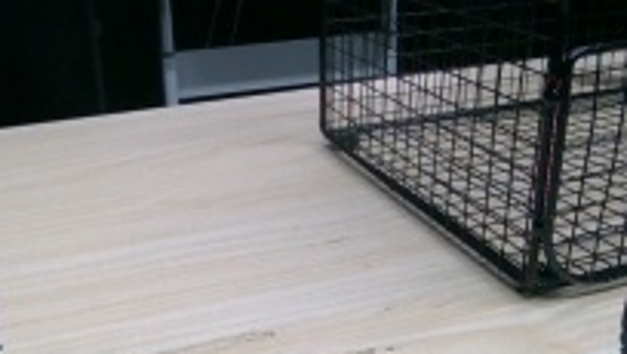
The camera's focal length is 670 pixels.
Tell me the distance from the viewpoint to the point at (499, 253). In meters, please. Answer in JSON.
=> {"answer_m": 0.29}
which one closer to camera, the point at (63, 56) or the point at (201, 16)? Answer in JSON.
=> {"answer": "point at (63, 56)"}
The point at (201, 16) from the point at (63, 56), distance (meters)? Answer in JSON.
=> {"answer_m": 0.64}
